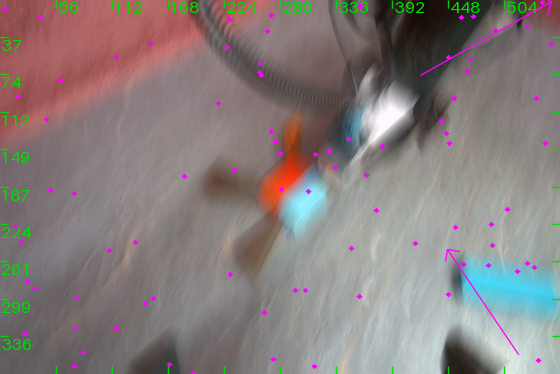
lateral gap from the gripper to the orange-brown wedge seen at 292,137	left 2.5 centimetres
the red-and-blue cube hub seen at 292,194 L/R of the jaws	left
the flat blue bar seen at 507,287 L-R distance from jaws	right 19.7 centimetres
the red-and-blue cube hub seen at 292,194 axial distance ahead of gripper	21.7 centimetres
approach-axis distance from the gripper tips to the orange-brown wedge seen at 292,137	28.7 centimetres
